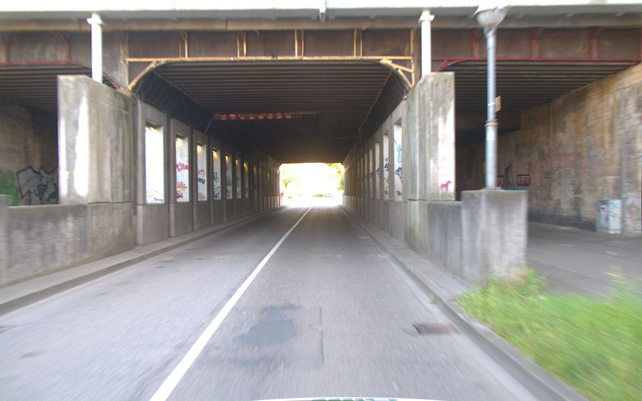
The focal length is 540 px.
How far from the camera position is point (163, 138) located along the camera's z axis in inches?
666

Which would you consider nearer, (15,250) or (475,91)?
(15,250)

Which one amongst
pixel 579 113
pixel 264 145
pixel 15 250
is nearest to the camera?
pixel 15 250

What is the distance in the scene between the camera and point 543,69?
51.9 ft

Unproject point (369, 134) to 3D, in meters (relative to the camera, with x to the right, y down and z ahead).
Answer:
(2.20, -3.03, 27.24)

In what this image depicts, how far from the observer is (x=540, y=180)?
70.7 ft

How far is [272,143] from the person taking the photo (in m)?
35.3

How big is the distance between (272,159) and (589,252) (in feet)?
136

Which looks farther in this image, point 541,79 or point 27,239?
point 541,79

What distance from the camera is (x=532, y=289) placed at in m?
7.13

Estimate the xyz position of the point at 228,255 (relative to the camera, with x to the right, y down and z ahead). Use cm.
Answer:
(-250, 141, 1375)

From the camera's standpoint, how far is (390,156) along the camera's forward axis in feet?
59.3

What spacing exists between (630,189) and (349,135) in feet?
67.4

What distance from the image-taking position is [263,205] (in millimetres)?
44329

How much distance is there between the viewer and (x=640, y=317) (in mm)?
4876

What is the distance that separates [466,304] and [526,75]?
11521 mm

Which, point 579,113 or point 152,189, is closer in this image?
point 152,189

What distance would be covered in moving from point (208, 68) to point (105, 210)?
5.05m

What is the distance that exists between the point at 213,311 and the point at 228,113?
16921 millimetres

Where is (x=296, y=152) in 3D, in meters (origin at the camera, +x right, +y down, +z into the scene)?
(-2.41, -3.44, 43.50)

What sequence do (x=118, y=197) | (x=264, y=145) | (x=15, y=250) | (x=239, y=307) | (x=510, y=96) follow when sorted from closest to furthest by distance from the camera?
(x=239, y=307) → (x=15, y=250) → (x=118, y=197) → (x=510, y=96) → (x=264, y=145)

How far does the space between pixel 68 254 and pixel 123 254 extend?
105 inches

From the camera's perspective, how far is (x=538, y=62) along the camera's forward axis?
1489cm
